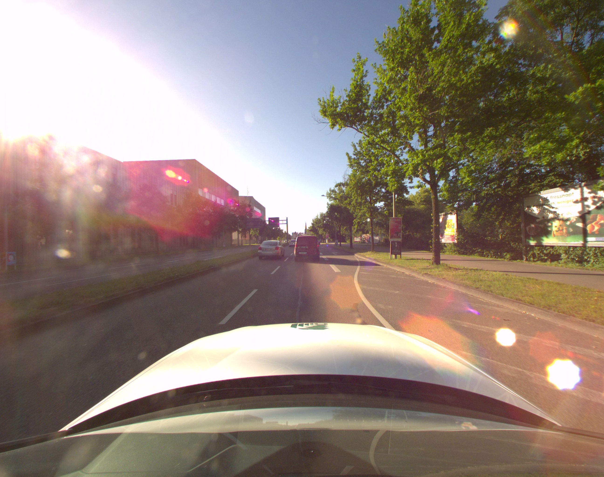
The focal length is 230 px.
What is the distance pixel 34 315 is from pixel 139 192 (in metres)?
31.7

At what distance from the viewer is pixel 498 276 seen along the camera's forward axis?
7.57 meters

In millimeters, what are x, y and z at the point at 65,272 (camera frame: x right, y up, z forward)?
(-14584, -2129, 13705)

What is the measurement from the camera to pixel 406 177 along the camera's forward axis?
8.25m

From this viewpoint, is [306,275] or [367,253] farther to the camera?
[367,253]

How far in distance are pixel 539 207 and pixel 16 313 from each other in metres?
19.8

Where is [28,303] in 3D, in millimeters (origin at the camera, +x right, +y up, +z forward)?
(-5659, -1340, 4597)

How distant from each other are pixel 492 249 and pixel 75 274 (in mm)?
25065

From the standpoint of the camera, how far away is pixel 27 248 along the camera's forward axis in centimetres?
2176

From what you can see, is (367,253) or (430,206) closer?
(367,253)

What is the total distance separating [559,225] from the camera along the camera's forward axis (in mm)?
11259

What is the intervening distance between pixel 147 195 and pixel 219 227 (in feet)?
63.4

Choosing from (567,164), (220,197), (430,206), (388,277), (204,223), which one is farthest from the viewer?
(220,197)

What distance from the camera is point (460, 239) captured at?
1844 cm

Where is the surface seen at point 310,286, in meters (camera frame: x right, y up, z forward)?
(0.15, -1.54, 7.23)

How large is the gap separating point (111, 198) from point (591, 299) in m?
28.3

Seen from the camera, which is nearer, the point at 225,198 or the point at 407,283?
the point at 407,283

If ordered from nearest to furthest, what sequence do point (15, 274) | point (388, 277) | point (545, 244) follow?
point (388, 277) < point (545, 244) < point (15, 274)

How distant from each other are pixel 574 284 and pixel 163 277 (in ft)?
39.6

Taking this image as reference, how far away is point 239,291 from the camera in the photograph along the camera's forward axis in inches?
260

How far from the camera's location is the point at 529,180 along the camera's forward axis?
12805 mm

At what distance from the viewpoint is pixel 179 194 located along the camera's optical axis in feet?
159

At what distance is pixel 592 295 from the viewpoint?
5.09 meters
